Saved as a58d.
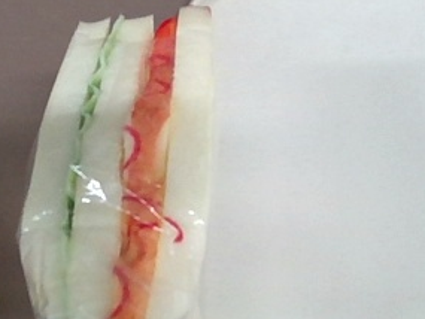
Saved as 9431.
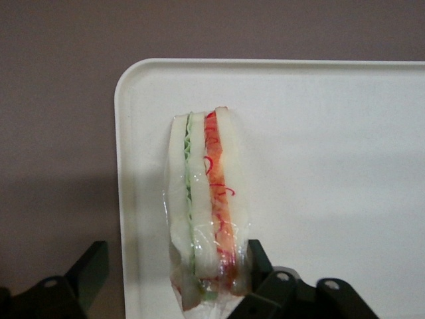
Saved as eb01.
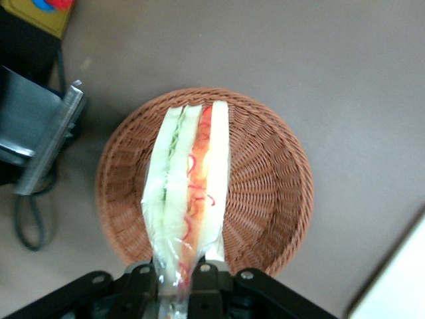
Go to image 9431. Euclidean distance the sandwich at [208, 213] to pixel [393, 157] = 206 millimeters
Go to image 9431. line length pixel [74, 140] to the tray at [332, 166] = 236 millimeters
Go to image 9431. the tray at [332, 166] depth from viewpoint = 241 millimeters
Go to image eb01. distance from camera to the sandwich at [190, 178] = 140 millimeters
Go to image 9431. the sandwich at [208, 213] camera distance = 141 millimeters
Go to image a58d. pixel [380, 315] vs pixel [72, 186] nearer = pixel [72, 186]
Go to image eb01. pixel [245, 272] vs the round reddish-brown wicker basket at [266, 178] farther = the round reddish-brown wicker basket at [266, 178]
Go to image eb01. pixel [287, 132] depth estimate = 330 millimeters
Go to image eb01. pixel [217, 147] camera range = 153 millimeters
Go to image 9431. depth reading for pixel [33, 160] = 224 millimeters
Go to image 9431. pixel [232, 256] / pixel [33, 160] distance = 198 millimeters
